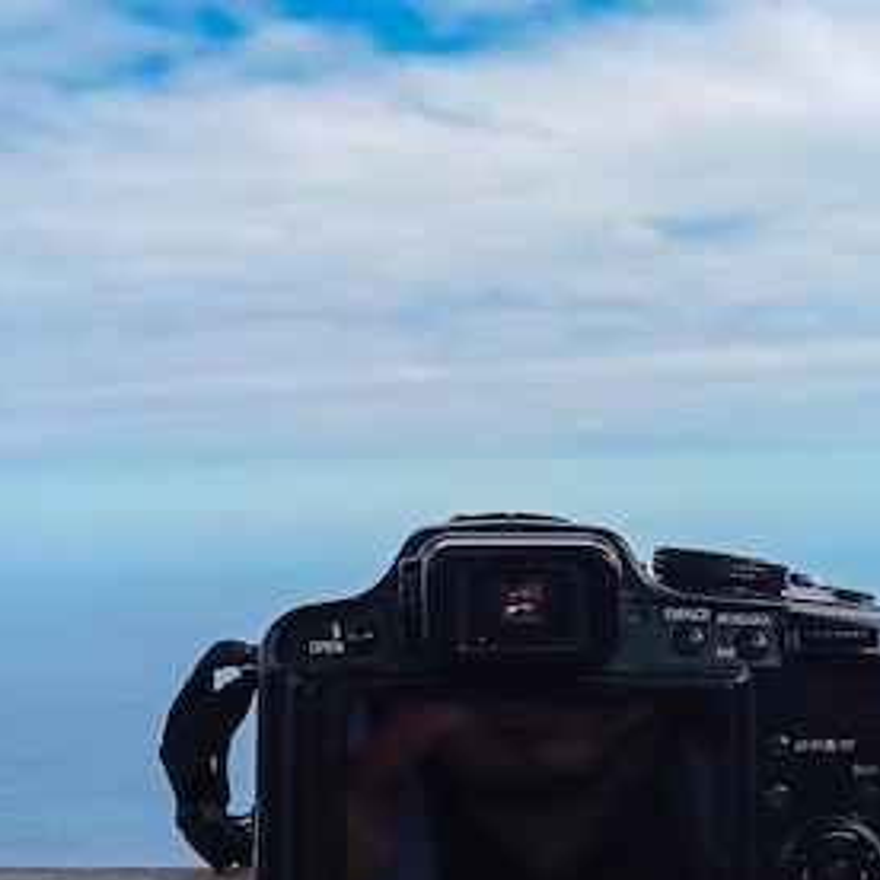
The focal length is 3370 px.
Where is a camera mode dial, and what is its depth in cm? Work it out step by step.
Position in the image: (718, 572)
Opposite edges: (655, 565), (785, 581)
Span in the image = sqrt((785 - 655)^2 + (581 - 565)^2) = 131 px
True span ≈ 2.5 cm
Distance from the camera = focal length * true span / span in the image = 3370 * 2.5 / 131 = 64.3 cm
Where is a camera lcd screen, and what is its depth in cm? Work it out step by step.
Position in the image: (524, 824)
Opposite edges: (314, 830), (738, 821)
Span in the image = sqrt((738 - 314)^2 + (830 - 821)^2) = 424 px
True span ≈ 7.7 cm
Distance from the camera = focal length * true span / span in the image = 3370 * 7.7 / 424 = 61.2 cm
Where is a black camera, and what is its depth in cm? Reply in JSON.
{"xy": [578, 766], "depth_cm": 61.0}
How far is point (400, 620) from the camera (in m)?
0.609
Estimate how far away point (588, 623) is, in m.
0.604
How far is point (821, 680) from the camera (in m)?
0.614
